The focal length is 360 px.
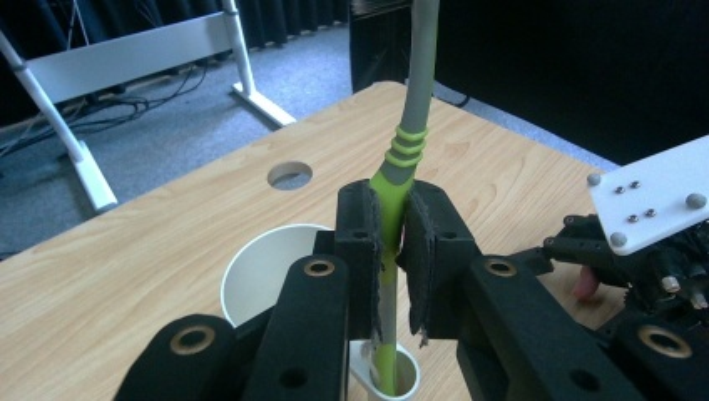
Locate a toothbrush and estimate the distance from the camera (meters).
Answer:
(417, 109), 0.085 meters

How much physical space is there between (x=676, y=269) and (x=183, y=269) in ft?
1.10

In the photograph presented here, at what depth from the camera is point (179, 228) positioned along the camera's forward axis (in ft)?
1.14

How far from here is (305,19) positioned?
2.20 meters

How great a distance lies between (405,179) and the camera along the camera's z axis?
0.10 m

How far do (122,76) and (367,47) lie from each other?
91.8 centimetres

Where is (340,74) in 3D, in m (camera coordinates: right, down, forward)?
(-0.073, -0.646, 1.850)

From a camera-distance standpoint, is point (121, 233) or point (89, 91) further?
point (89, 91)

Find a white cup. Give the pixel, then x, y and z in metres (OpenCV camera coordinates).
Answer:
(270, 269), at (-0.052, 0.042, 0.223)

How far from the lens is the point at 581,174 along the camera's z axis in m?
0.39

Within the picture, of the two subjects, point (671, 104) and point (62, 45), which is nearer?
point (671, 104)

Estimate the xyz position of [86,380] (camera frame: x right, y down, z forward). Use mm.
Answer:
(-185, 124, 248)

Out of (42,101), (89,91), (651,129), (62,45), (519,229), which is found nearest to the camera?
(519,229)

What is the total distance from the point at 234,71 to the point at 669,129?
1.82 meters

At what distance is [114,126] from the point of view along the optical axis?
1.56 meters

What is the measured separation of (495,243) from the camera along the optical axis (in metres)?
0.33

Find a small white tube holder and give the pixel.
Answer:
[393,378]

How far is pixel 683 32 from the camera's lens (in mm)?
762

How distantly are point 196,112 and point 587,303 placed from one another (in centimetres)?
168.5

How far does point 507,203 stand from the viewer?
0.36 metres
